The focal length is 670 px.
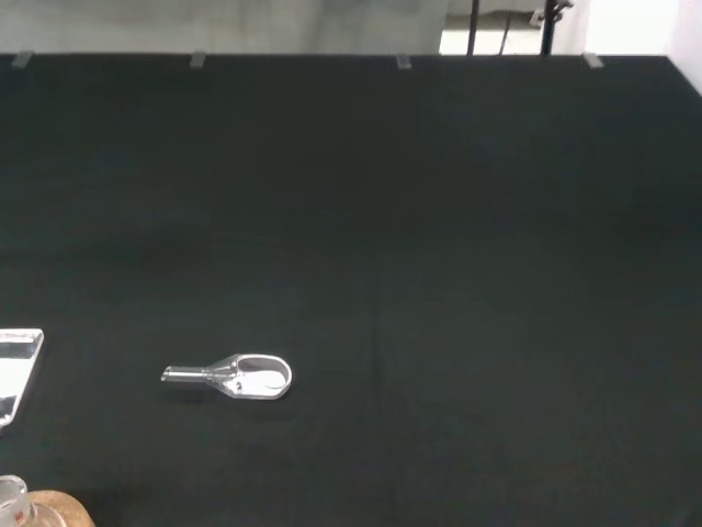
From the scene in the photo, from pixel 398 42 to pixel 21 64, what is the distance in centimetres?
74.9

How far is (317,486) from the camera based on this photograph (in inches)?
19.41

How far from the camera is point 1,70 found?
91.8cm

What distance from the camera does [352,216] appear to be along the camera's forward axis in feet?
2.357

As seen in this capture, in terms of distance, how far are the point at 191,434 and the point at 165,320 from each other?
0.125m

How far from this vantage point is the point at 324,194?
0.745 meters

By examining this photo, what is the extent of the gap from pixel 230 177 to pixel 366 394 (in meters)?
0.330

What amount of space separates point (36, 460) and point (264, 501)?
174 mm

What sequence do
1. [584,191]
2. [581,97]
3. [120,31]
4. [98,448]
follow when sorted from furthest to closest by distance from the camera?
[120,31] > [581,97] > [584,191] > [98,448]

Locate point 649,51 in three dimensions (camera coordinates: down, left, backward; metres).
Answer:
(-0.338, -0.467, -1.069)

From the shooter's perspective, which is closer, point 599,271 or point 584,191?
point 599,271

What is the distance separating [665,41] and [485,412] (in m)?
0.758

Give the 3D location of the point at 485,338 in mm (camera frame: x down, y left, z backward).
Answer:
(66, -118, -600)

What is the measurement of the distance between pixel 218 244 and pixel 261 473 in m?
0.261

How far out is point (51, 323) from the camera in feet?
1.963

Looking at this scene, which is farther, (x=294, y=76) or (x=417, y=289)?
(x=294, y=76)

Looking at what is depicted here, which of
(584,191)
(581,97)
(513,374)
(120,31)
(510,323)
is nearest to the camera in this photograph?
(513,374)

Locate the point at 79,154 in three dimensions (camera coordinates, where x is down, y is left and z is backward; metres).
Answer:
(-0.128, 0.318, -0.784)

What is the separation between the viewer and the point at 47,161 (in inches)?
30.39

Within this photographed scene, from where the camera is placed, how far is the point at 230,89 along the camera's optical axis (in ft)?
2.959

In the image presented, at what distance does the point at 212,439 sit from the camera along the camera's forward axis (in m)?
0.519

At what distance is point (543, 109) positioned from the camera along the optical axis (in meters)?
0.889
